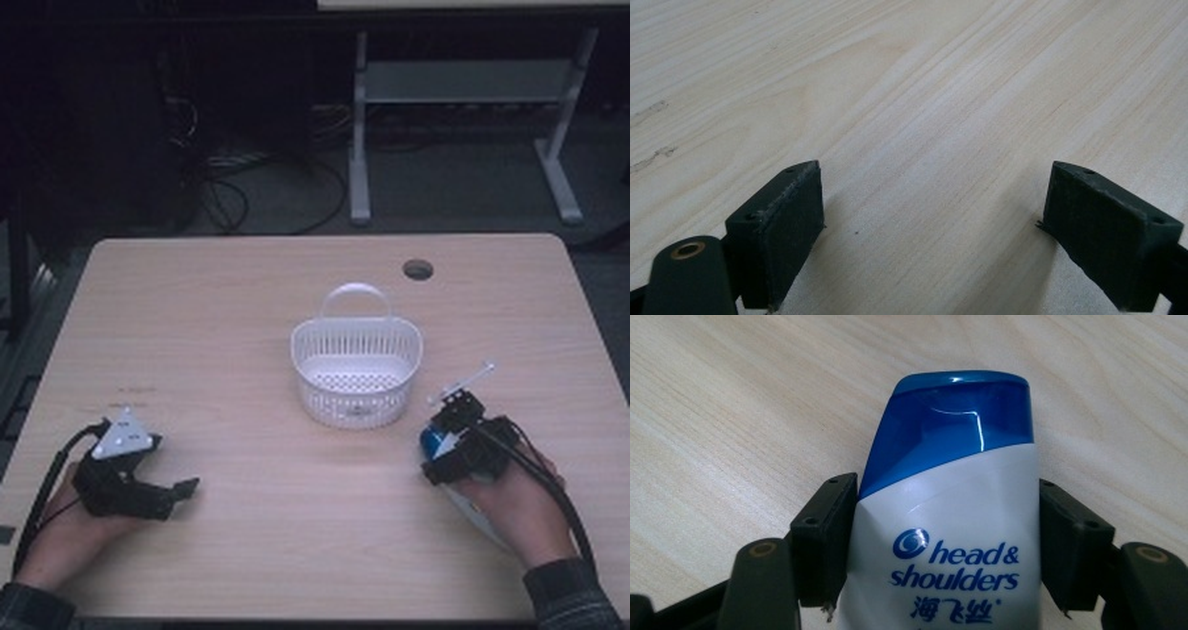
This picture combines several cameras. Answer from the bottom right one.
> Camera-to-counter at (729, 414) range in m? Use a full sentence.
Seen from the camera, the counter at (729, 414) lies at a depth of 0.112 meters.
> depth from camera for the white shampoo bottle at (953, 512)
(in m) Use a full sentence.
The distance between the camera and the white shampoo bottle at (953, 512) comes out to 0.065 meters.
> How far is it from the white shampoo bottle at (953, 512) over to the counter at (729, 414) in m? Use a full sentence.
The estimated distance from the counter at (729, 414) to the white shampoo bottle at (953, 512) is 0.099 meters.
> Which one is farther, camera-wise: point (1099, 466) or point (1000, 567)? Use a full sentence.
Between point (1099, 466) and point (1000, 567), the one lying at greater depth is point (1099, 466).
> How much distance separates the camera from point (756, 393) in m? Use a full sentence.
Relative to the camera, point (756, 393) sits at a depth of 0.113 meters.
